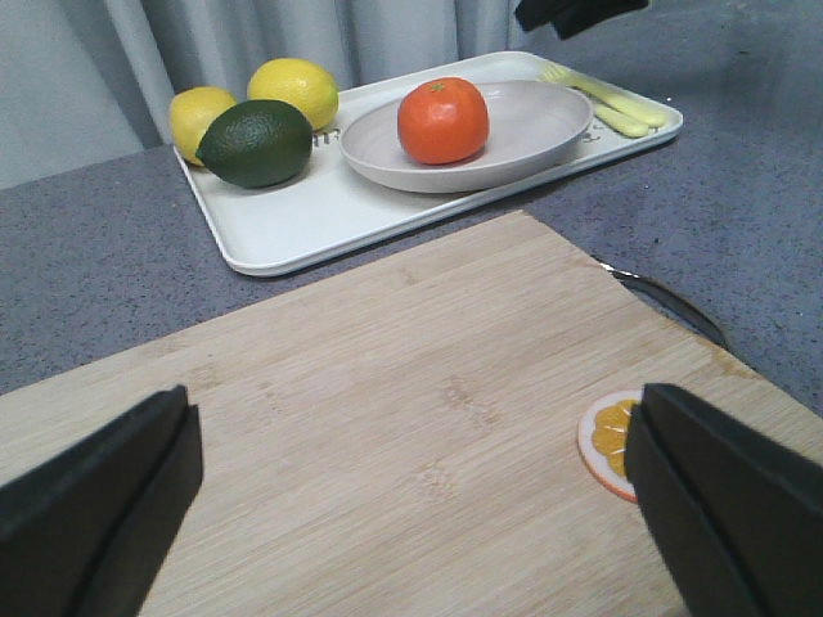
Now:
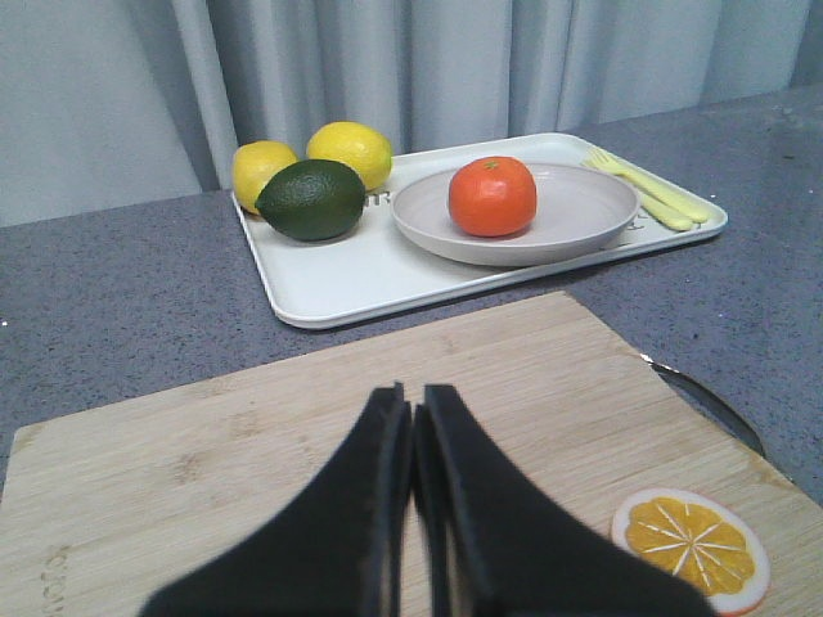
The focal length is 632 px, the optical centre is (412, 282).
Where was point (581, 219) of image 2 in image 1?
[537, 136]
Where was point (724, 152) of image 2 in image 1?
[679, 54]
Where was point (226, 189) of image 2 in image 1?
[169, 144]
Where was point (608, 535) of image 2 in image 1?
[575, 442]
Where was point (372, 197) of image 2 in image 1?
[321, 136]
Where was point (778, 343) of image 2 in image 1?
[738, 238]
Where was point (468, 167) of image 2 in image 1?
[414, 93]
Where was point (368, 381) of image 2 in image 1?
[327, 320]
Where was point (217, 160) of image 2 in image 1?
[156, 115]
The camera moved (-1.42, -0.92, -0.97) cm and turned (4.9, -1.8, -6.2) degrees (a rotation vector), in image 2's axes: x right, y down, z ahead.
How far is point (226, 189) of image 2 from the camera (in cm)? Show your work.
Match in image 1: (169, 144)
Lens distortion: small
Corrected for the turn = (169, 144) rotated by (-4.9, 1.8, 6.2) degrees = (208, 177)
Disparity in x = 208 − 226 = -18 px
Pixels from centre = 208 − 412 = -204 px
Depth = (focal length × move right − pixels from centre × move ahead) ÷ disparity = (632 × (-1.42) − (-204) × (-0.97)) ÷ (-18) = (-897.44 − 197.88) ÷ (-18) = -1095.32 ÷ (-18) = 60.9 cm
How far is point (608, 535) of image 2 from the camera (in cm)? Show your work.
Match in image 1: (575, 442)
Lens distortion: small
Corrected for the turn = (575, 442) rotated by (-4.9, 1.8, 6.2) degrees = (579, 521)
Disparity in x = 579 − 608 = -29 px
Pixels from centre = 579 − 412 = 167 px
Depth = (focal length × move right − pixels from centre × move ahead) ÷ disparity = (632 × (-1.42) − 167 × (-0.97)) ÷ (-29) = (-897.44 − (-161.99)) ÷ (-29) = -735.45 ÷ (-29) = 25.4 cm
